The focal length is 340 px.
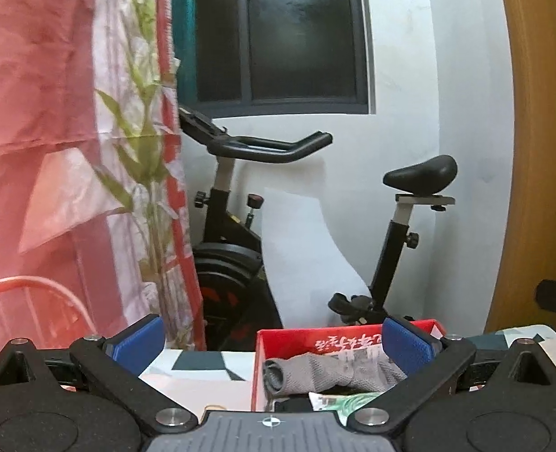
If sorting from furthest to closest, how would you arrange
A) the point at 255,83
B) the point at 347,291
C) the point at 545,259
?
1. the point at 255,83
2. the point at 347,291
3. the point at 545,259

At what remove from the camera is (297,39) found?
129.8 centimetres

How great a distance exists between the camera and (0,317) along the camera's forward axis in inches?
11.16

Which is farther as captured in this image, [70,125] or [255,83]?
[255,83]

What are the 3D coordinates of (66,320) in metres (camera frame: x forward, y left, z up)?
(0.418, 0.316, -0.138)

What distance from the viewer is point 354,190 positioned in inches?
51.15

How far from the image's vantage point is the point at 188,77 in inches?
55.66

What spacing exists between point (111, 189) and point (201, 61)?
1.07 m

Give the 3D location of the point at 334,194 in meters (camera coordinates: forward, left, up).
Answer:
(1.306, -0.219, 0.126)

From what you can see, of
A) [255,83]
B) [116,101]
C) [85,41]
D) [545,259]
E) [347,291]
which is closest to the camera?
[85,41]

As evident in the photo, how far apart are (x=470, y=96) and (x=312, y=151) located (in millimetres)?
615

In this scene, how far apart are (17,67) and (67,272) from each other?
30.6cm

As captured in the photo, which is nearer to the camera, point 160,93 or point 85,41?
point 85,41

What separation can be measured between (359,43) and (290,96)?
15.17 inches

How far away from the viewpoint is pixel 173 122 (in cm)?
83.6

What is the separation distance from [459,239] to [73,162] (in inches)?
45.51

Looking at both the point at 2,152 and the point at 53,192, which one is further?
the point at 53,192

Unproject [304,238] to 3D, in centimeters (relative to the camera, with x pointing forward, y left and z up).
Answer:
(116.5, -9.1, -4.2)

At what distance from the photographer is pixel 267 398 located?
1.509 ft

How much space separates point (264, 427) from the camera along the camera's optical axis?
5.5 cm

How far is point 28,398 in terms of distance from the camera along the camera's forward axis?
51 millimetres

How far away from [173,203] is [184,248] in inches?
5.77

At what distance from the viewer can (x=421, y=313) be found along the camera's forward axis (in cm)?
143.1
